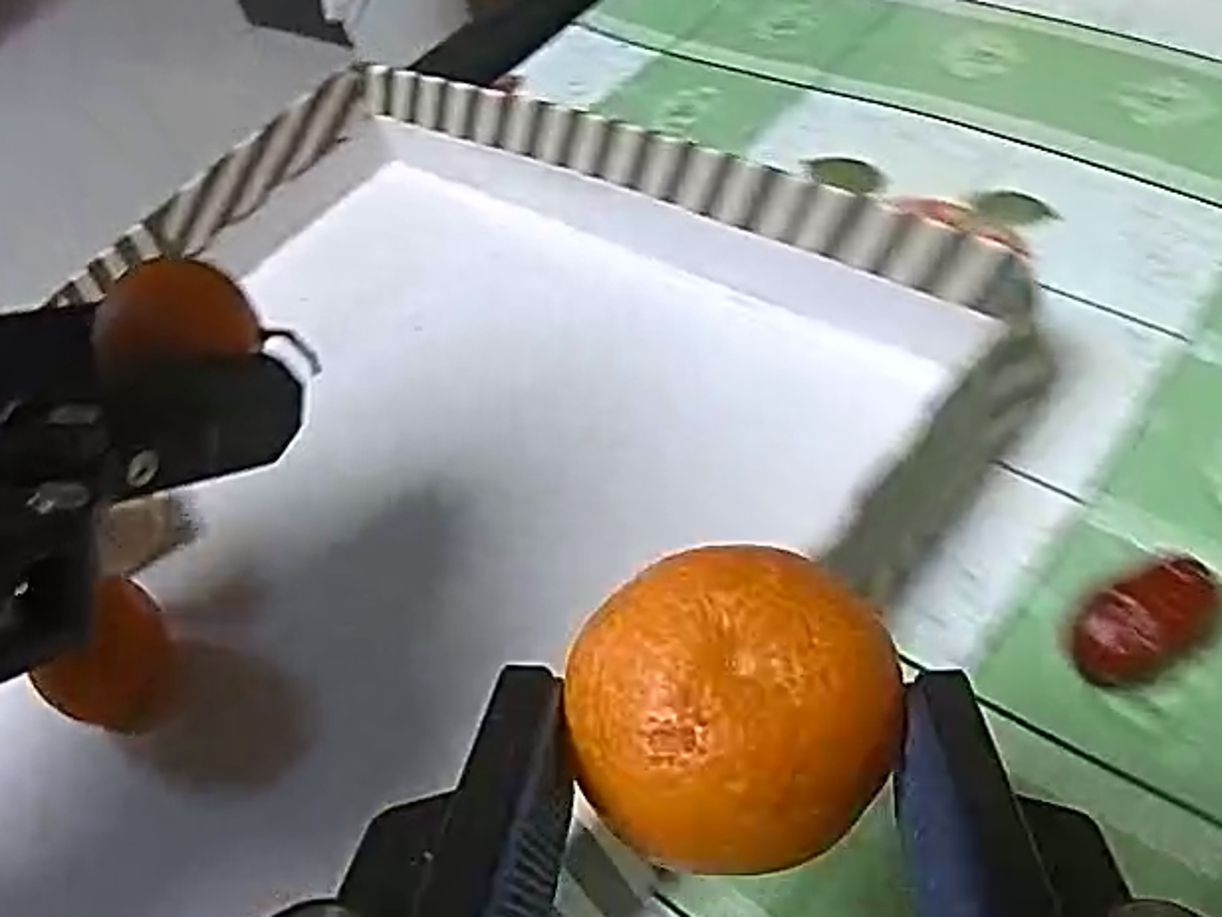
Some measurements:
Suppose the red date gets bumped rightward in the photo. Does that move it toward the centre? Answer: no
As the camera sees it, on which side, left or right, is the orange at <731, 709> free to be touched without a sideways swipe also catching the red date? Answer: left
